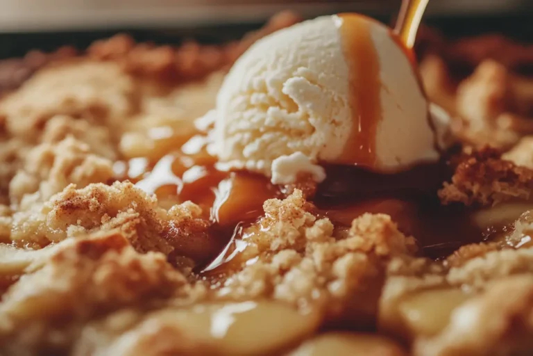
Question: Estimate how far from the lens the crumbly dough piece at (x=110, y=217) is. Roughly is fine.
Answer: Depth: 20 cm.

Question: Tell me how far into the scene the scoop of vanilla ice cream at (x=316, y=105) sits, measured from the camera. Roughly is fine.
Answer: It's 21 cm away.

Question: Depth of the caramel drizzle on ice cream at (x=361, y=90) from the viewer? Roughly is fine.
Answer: Roughly 22 cm.

Question: How far is the scoop of vanilla ice cream at (x=316, y=105) to the crumbly dough piece at (x=110, y=217)? Roughly is fine.
Answer: I'd say 6 cm.

Question: distance from camera to point (x=232, y=104)? Roughly is fine.
Answer: Estimated at 23 cm.

Question: Tell me the distance between point (x=168, y=292) and the caramel drizzle on ice cream at (x=361, y=90). Roughly is fine.
Answer: I get 7 cm.

